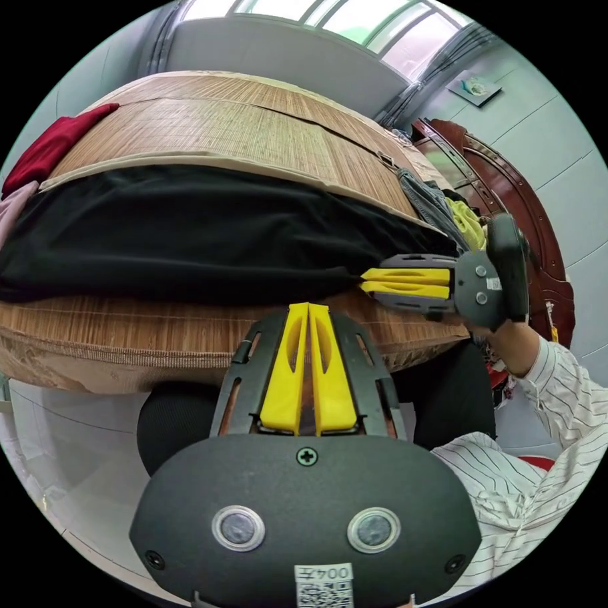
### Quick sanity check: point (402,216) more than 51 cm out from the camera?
nope

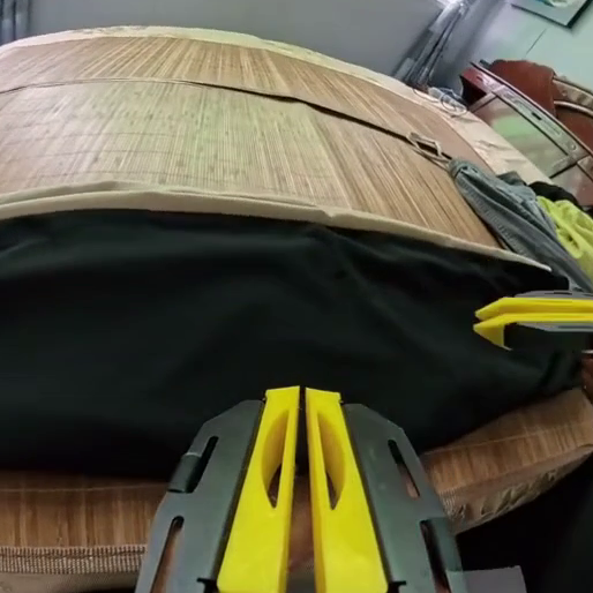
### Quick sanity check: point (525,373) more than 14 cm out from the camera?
yep

